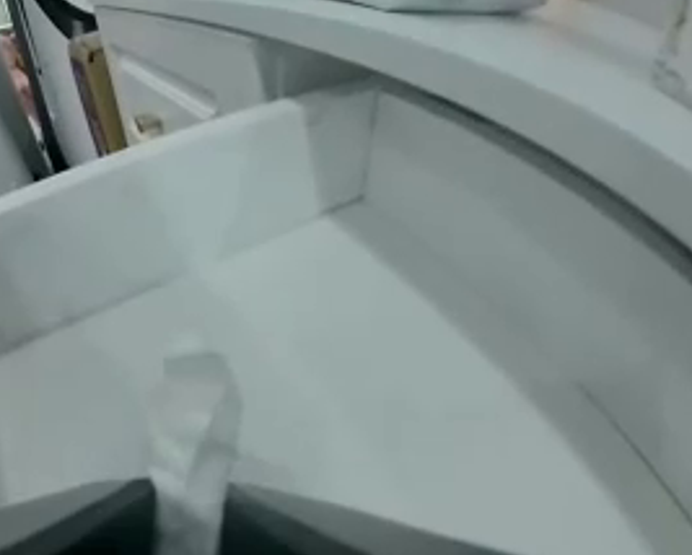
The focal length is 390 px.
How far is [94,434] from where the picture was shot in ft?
0.466

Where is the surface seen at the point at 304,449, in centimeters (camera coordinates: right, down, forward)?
(-1.4, 7.3, 16.0)

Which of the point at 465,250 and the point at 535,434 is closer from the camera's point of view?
the point at 535,434

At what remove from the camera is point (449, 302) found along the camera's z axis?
23.0 cm

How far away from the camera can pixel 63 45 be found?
2.081 ft

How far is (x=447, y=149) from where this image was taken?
21.6 cm

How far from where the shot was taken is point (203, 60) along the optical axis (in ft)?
0.800

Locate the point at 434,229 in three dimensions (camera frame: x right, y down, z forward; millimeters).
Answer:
(53, -28, 247)

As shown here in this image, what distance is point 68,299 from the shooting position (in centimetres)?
16.9

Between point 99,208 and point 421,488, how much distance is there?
19.0 cm

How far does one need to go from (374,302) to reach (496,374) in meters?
0.072

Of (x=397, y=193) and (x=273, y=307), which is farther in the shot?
(x=397, y=193)

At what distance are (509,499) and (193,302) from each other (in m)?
0.180

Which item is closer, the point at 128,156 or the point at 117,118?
the point at 128,156

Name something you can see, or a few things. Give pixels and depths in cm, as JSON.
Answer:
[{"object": "bare drawer floor", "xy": [415, 387], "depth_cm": 19.0}]

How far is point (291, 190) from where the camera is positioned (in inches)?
9.25

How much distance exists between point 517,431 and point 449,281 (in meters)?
0.091

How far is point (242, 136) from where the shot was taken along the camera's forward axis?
0.192 metres
